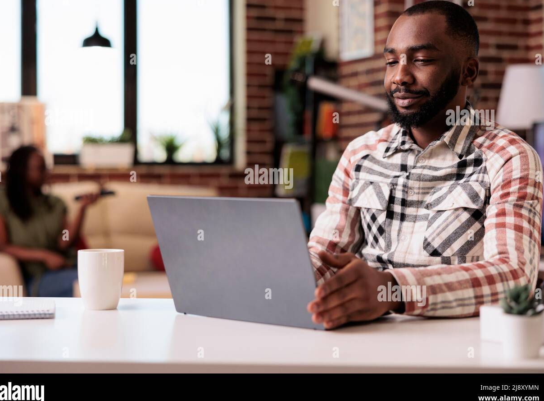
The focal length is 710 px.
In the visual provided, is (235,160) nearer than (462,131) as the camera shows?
No

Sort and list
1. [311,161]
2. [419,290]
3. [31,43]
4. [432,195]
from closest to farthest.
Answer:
1. [419,290]
2. [432,195]
3. [311,161]
4. [31,43]

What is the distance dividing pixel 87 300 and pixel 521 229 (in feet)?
2.62

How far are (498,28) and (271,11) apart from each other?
1879 millimetres

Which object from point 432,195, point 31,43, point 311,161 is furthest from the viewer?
point 31,43

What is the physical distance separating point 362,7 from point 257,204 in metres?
3.90

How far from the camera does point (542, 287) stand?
50.1 inches

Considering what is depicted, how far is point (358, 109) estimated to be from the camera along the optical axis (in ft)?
15.6

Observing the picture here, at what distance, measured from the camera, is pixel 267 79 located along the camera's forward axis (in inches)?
222

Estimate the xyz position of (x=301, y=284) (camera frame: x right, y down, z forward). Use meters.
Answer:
(0.04, 0.13, 1.06)

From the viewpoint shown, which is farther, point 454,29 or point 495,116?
point 495,116

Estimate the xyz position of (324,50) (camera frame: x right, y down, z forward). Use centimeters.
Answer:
(39, -113, 531)

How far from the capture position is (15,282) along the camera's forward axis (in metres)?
3.85

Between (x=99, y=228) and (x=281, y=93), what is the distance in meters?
1.89

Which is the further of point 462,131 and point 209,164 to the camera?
point 209,164

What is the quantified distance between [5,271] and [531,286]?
3.23m

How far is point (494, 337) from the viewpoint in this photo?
100 centimetres

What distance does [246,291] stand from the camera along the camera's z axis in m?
1.15

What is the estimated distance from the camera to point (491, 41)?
4487mm

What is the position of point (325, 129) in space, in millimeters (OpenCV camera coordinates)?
(385, -514, 5102)

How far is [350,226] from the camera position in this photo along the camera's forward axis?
1.60m

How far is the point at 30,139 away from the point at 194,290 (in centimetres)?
415

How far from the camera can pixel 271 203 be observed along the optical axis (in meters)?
1.02
